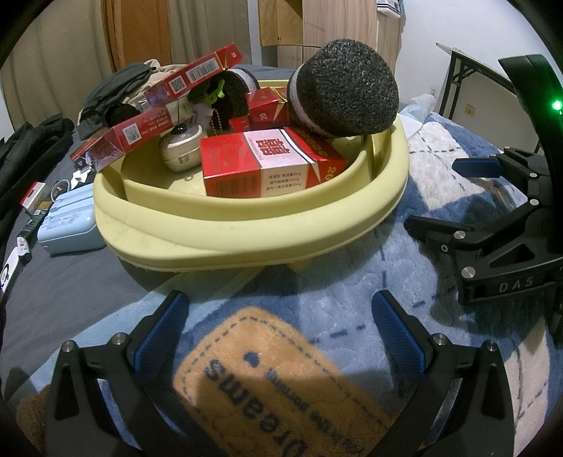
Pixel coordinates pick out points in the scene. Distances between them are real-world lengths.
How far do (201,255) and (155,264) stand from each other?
0.080ft

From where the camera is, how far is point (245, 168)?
110mm

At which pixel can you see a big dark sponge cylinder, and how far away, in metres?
(344,87), 0.097 metres

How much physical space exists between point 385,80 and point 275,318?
0.149 meters

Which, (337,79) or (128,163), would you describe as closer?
(337,79)

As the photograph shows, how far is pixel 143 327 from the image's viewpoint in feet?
0.237

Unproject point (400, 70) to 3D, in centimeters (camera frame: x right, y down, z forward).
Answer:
(103.5, -137.1, 124.9)

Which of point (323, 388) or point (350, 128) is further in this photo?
point (350, 128)

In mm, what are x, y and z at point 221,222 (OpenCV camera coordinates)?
(-23, -3, 82)

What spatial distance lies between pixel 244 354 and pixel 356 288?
0.066 metres

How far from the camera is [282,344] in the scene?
3.50 inches

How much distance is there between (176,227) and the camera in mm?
83

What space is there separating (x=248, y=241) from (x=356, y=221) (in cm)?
4.3

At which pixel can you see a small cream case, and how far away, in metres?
(182,142), 0.144 metres

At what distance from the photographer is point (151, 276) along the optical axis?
0.115 m

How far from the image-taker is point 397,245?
12.1cm

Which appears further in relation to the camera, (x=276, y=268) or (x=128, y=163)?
(x=128, y=163)

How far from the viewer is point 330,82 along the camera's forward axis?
0.312ft

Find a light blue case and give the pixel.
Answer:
(66, 224)

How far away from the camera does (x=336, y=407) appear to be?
0.069 meters

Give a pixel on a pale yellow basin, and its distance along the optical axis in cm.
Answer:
(246, 231), 8.0 cm
